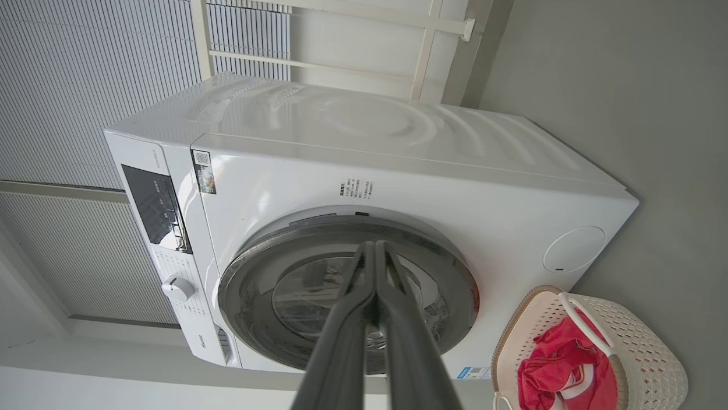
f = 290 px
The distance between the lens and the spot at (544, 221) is 473 mm.
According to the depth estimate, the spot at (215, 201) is 454 mm from the camera.
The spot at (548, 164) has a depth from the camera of 503 mm.
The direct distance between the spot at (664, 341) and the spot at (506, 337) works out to 247 mm.
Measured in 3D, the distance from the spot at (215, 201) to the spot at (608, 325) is 607 mm.
